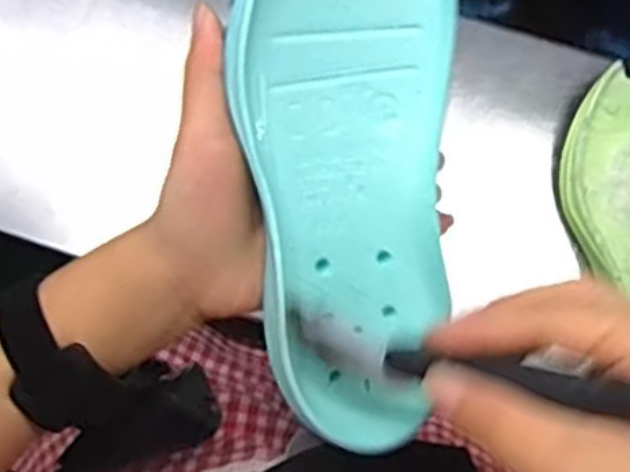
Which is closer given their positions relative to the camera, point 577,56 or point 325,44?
point 325,44

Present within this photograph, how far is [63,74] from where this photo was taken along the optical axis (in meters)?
0.565

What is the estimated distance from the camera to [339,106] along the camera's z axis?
330 millimetres

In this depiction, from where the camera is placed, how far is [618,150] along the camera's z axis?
0.509 metres

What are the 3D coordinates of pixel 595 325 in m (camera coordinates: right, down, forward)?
(0.081, 0.026, 0.239)

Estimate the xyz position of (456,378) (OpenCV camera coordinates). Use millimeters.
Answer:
(44, 44, 260)

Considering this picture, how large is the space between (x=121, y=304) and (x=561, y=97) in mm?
340

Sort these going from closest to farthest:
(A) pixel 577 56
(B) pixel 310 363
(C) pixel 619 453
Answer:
(C) pixel 619 453, (B) pixel 310 363, (A) pixel 577 56

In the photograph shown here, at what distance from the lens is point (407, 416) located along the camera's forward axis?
34.6 cm

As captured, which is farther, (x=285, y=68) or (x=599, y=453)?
(x=285, y=68)

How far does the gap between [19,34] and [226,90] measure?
0.319m

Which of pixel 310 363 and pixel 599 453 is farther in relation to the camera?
pixel 310 363

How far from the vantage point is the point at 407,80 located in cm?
33.2

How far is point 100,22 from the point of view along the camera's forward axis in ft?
1.860

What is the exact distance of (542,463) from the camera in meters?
0.238

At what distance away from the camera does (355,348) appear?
312 mm

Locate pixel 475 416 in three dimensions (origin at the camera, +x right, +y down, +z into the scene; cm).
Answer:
(4.9, 5.5, 25.3)

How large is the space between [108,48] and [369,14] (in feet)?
0.957

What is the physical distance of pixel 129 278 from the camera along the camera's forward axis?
0.333m

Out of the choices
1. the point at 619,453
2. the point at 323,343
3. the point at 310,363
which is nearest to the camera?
the point at 619,453

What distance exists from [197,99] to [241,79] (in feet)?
0.061

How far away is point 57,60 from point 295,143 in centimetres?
30.2

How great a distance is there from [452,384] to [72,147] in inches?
15.13
